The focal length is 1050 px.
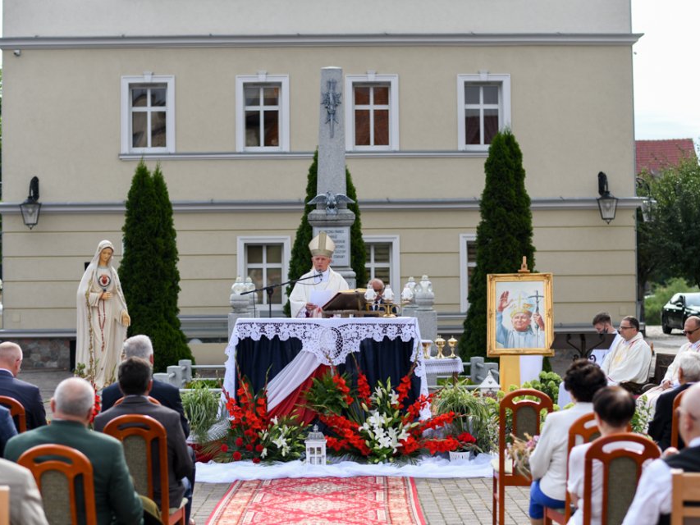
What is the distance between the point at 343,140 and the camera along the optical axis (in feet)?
49.6

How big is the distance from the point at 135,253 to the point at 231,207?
3.26 m

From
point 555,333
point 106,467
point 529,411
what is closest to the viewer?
point 106,467

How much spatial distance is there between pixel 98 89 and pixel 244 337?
12273 millimetres

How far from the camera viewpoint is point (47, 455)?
15.6ft

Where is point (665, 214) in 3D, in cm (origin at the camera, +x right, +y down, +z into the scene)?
(758, -115, 2529)

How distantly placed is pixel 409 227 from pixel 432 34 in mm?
3924

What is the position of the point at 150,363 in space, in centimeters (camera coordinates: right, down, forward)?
(-129, 66, 682)

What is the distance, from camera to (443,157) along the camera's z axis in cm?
2135

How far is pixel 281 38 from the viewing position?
837 inches

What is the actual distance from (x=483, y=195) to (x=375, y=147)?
141 inches

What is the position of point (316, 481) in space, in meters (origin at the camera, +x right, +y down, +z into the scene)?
(-0.30, 1.98, 9.50)

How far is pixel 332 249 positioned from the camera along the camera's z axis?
12493mm

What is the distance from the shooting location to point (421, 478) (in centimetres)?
975

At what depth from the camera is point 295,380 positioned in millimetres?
10470

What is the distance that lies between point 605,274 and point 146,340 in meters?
15.6

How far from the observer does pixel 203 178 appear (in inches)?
839

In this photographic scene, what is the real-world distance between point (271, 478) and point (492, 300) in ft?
16.0

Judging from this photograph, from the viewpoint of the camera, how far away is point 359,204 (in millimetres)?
21125

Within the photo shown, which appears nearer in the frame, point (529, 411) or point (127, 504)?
point (127, 504)

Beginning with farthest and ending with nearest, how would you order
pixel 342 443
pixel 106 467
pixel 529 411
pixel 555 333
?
pixel 555 333 > pixel 342 443 > pixel 529 411 > pixel 106 467

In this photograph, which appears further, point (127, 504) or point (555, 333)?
point (555, 333)

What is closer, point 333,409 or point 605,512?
point 605,512
